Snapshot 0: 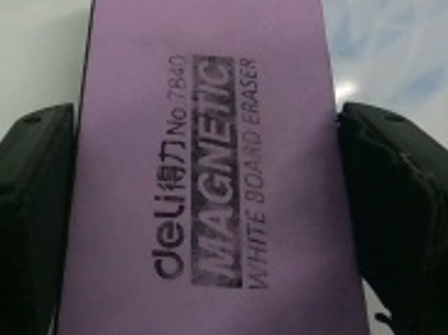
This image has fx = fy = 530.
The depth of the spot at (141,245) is 0.082 meters.
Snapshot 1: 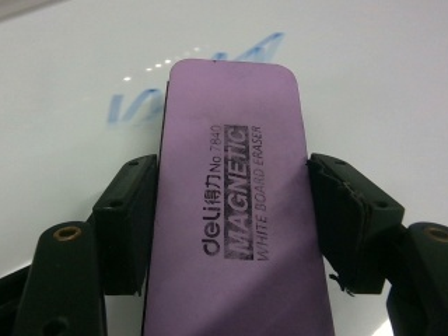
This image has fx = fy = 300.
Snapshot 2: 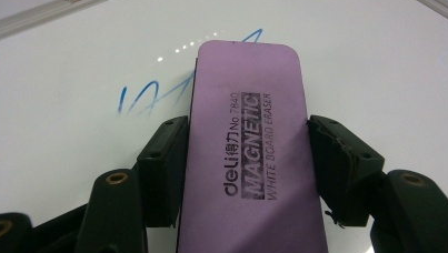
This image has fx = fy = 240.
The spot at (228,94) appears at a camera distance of 0.097 meters.
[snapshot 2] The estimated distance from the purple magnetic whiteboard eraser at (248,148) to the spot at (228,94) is 0.024 meters.
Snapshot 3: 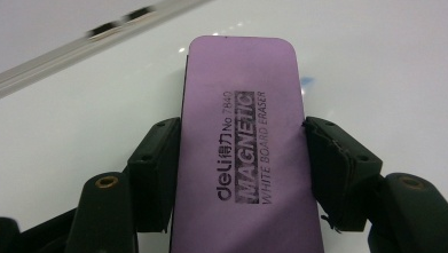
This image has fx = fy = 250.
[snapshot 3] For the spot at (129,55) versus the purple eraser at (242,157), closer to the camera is the purple eraser at (242,157).
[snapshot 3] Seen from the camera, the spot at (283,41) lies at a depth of 0.109 meters.
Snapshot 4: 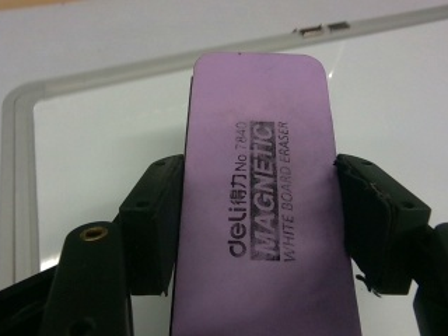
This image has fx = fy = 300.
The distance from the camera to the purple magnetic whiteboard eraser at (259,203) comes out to 0.086 meters.
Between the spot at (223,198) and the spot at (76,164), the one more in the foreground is the spot at (223,198).
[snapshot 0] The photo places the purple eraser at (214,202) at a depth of 0.086 meters.
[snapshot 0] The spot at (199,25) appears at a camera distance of 0.100 meters.
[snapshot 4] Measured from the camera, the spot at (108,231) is 0.066 meters away.
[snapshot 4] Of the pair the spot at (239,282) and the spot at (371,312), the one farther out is the spot at (371,312).
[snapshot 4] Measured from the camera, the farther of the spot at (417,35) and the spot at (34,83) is the spot at (417,35).
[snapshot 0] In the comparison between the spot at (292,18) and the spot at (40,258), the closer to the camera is the spot at (40,258).
